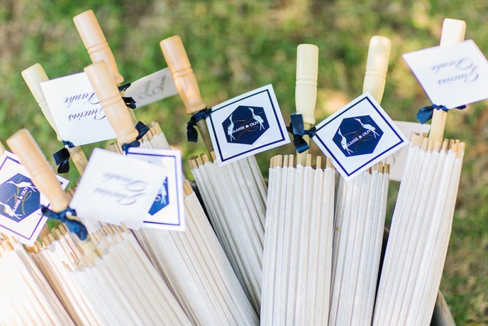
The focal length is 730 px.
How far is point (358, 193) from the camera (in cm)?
69.3
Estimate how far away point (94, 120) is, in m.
0.692
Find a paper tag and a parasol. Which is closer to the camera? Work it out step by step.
Paper tag: pixel (117, 189), depth ≈ 62.1 cm
Parasol: pixel (225, 184), depth ≈ 72.1 cm
Comparison: 62.1 < 72.1
Closer: paper tag
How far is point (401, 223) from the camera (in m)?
0.673
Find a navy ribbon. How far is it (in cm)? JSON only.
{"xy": [429, 112], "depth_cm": 68.1}
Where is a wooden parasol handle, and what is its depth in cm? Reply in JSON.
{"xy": [447, 39], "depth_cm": 65.9}
